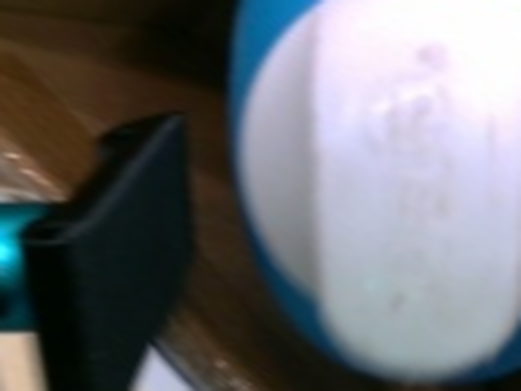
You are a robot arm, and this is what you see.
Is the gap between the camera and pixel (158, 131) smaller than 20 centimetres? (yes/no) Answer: yes
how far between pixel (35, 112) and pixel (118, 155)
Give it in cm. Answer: I'd say 2.7 centimetres.
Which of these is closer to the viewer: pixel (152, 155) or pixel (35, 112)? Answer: Pixel (152, 155) is closest.
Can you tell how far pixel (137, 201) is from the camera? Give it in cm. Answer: It's 8.5 centimetres away.
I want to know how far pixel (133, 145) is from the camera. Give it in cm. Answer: Around 9.0 centimetres.
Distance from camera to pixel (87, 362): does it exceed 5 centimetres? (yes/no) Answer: yes
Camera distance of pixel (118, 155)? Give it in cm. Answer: Pixel (118, 155) sits about 8.9 centimetres away.
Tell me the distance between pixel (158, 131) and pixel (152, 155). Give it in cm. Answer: 0.6 centimetres or so.
